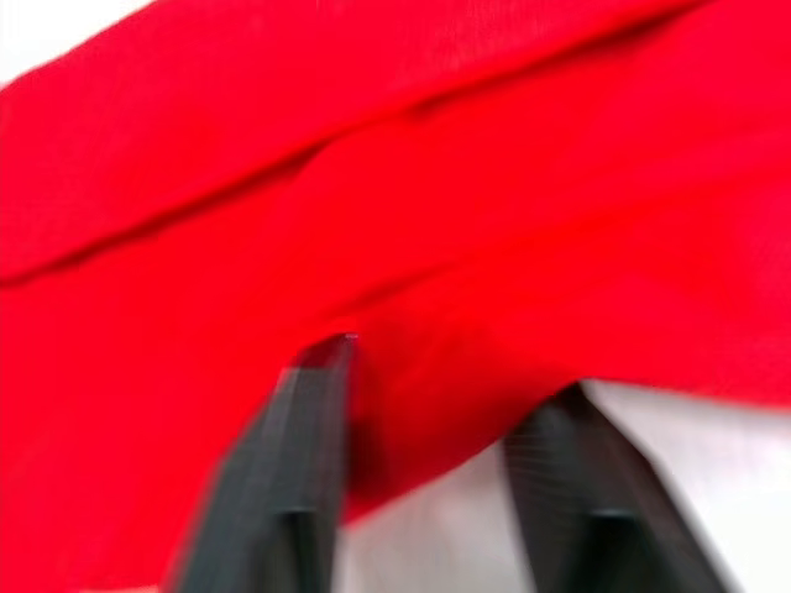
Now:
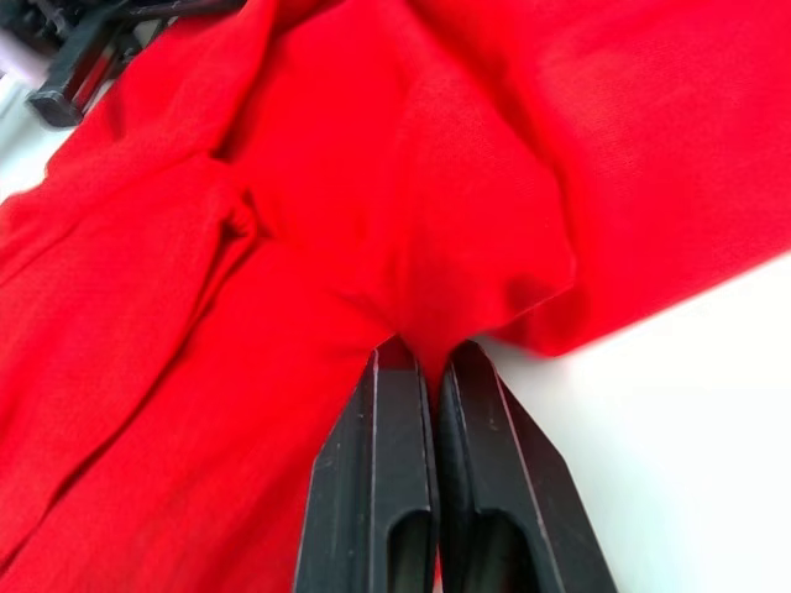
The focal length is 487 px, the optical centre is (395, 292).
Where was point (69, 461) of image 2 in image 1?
out of view
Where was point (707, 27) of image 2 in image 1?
out of view
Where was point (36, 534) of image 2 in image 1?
out of view
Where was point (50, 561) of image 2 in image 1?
out of view
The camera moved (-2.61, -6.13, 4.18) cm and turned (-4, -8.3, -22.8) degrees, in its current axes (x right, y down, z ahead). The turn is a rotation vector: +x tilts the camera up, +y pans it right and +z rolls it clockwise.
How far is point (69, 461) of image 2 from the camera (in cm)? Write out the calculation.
Same point in image 1: out of view, so can't triangulate
Estimated depth ≈ 10.4 cm
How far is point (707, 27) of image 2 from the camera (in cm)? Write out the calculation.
Same point in image 1: out of view, so can't triangulate
Estimated depth ≈ 9.6 cm
